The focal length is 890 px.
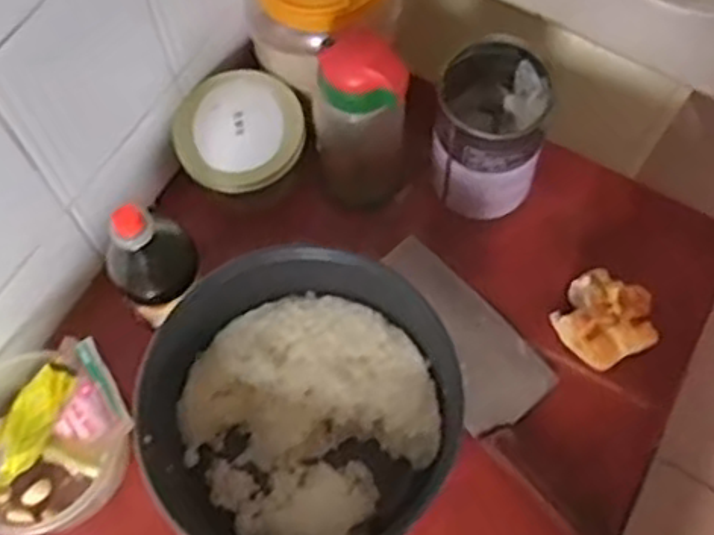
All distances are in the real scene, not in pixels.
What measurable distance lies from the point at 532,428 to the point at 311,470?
0.612ft

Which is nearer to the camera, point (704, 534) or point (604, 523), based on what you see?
point (604, 523)

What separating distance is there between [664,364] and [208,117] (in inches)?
18.06

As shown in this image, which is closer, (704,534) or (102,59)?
(102,59)

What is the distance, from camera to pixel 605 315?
0.755 meters

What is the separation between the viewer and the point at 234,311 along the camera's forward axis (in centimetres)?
72.5

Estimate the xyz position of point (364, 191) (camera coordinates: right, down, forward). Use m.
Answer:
(0.007, -0.072, 0.823)

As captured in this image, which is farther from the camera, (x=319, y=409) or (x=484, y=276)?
(x=484, y=276)

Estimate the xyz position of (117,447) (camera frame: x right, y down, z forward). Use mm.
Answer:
(-190, 141, 725)

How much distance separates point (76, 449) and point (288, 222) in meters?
0.277

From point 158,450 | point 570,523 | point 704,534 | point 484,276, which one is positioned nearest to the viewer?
point 158,450

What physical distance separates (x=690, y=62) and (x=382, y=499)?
1.463ft

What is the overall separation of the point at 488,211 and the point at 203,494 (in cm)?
34.6

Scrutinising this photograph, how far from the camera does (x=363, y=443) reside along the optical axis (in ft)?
2.517

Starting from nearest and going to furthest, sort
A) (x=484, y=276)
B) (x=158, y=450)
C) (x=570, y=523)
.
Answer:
1. (x=158, y=450)
2. (x=570, y=523)
3. (x=484, y=276)

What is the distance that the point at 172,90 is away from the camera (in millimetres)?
770

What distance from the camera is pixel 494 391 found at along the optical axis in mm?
763

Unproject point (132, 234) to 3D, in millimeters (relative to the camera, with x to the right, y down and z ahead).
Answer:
(-164, -26, 649)

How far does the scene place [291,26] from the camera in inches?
28.91

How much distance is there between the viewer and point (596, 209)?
84.1cm

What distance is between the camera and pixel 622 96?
0.990 meters

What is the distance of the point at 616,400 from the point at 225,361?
13.04 inches

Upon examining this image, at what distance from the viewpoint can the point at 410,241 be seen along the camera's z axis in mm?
816
